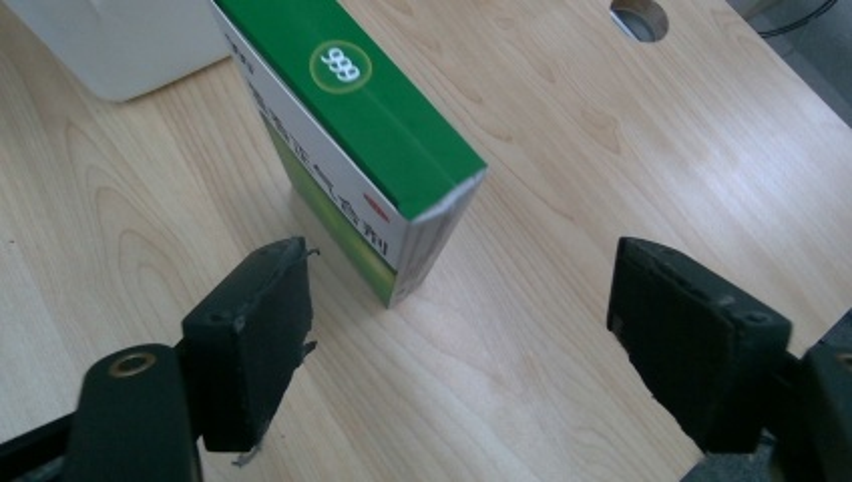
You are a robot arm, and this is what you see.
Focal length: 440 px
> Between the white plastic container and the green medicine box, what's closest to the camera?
the green medicine box
